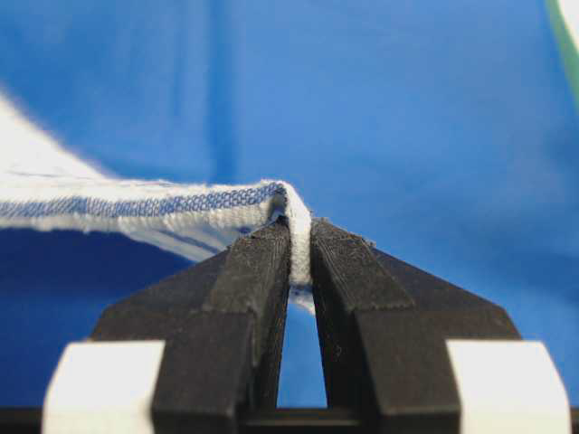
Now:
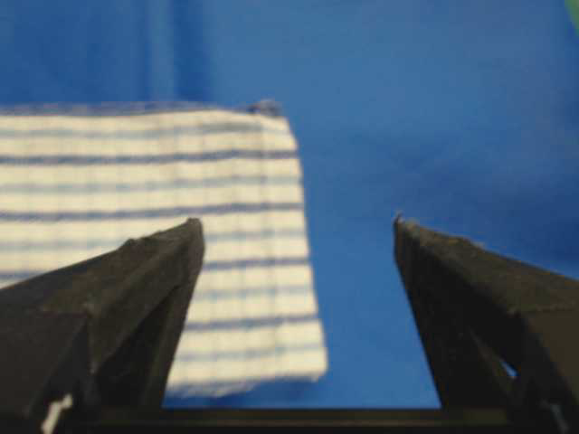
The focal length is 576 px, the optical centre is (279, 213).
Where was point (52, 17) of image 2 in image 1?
[89, 30]
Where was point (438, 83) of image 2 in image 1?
[433, 119]
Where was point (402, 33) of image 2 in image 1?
[404, 71]
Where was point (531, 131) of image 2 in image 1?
[513, 170]
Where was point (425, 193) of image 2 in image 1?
[414, 219]
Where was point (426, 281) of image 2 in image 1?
on the gripper
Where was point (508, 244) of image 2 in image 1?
[484, 271]
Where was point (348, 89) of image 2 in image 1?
[352, 119]
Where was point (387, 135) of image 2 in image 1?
[384, 163]
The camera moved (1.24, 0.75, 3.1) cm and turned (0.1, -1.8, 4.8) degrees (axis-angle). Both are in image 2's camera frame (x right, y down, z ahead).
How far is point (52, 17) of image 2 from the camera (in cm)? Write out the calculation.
Same point in image 1: (89, 30)
Lens distortion: small
Corrected for the turn = (89, 30) rotated by (-0.1, 1.8, -4.8) degrees = (95, 49)
Parallax in x = 95 − 52 = 43 px
Pixels from centre = 95 − 279 = -184 px
Depth = (focal length × move right − pixels from centre × move ahead) / parallax = (576 × 1.24 − (-184) × 3.1) / 43 = (714.24 − (-570.4)) / 43 = 1284.64 / 43 = 29.9 cm
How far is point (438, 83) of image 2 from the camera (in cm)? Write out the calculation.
Same point in image 1: (433, 119)
Lens distortion: small
Corrected for the turn = (433, 119) rotated by (-0.1, 1.8, -4.8) degrees = (444, 106)
Parallax in y = 106 − 83 = 23 px
Pixels from centre = 106 − 213 = -107 px
Depth = (focal length × move down − pixels from centre × move ahead) / parallax = (576 × 0.75 − (-107) × 3.1) / 23 = (432 − (-331.7)) / 23 = 763.7 / 23 = 33.2 cm
